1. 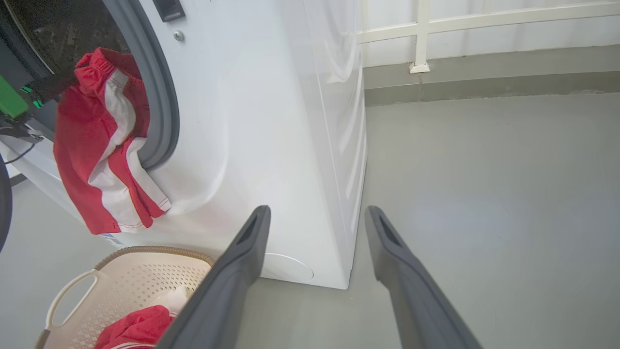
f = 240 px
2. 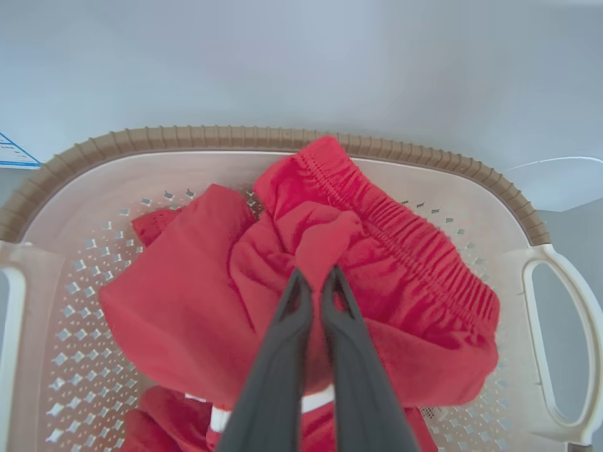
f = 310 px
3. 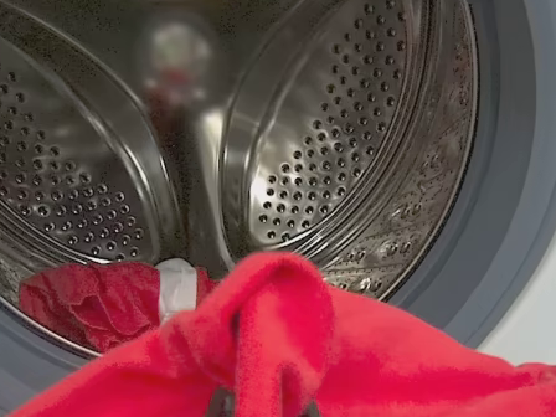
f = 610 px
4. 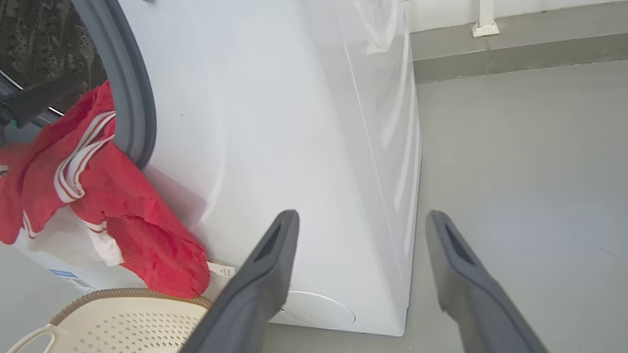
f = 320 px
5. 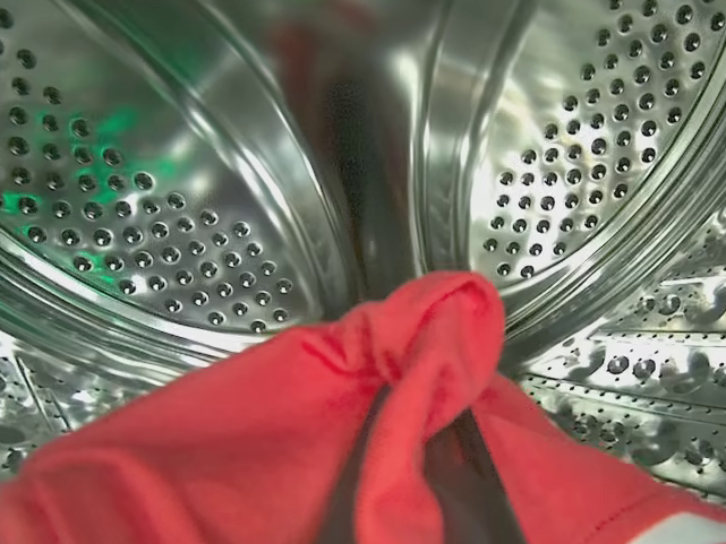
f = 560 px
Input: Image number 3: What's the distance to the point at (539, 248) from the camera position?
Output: around 30.2 centimeters
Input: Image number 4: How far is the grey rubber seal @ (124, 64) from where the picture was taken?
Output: around 22.3 centimeters
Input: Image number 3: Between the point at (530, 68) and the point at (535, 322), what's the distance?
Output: around 13.3 centimeters
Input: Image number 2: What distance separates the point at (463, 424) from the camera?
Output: around 17.1 centimeters
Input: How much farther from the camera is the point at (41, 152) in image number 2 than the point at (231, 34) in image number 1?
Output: 3.8 centimeters
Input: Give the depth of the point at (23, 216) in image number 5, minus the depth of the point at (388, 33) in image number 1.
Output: -43.4 centimeters
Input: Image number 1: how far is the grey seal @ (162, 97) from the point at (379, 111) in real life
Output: around 73.7 centimeters
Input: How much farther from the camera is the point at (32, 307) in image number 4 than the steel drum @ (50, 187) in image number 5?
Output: 32.3 centimeters
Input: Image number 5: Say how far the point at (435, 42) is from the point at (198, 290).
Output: around 21.7 centimeters
